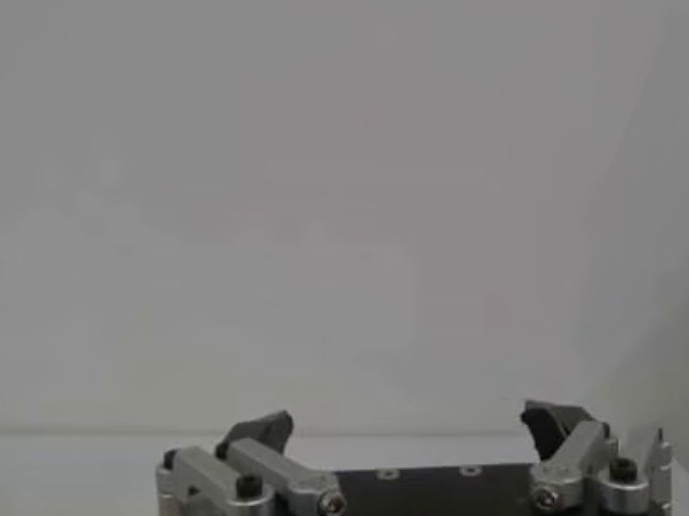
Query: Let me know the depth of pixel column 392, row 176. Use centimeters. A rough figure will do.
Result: The depth is 54 centimeters.
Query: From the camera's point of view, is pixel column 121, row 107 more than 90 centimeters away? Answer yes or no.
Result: no
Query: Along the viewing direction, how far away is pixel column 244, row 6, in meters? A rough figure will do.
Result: It's 0.53 meters away.
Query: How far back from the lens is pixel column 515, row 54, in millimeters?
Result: Its depth is about 515 millimeters.
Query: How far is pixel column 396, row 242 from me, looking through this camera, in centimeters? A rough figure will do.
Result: Its depth is about 55 centimeters.
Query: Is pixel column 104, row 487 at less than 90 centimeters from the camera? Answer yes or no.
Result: yes
